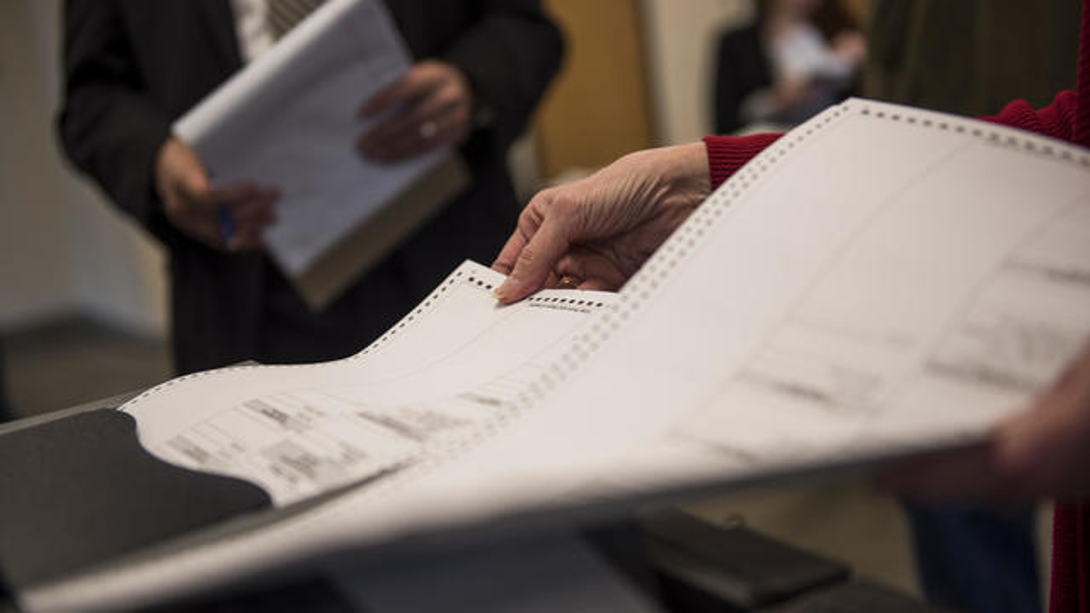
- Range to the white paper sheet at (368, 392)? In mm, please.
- Seen from the camera, the white paper sheet at (368, 392) lies at a depth of 1002 millimeters.
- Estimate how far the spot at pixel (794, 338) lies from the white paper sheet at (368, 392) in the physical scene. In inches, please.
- Between the white paper sheet at (368, 392) and the spot at pixel (794, 338), the distance is 12.0 inches.
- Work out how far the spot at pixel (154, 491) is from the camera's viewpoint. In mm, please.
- The camera is separated from the spot at pixel (154, 491) by 906 millimeters.
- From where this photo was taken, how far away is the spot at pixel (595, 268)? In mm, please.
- The spot at pixel (595, 268) appears at a camera distance of 1161 millimeters.
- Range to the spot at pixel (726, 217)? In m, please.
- In camera coordinates, the spot at pixel (726, 217) has a depth of 0.954 meters.
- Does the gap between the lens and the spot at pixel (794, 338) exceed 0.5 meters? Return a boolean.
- true
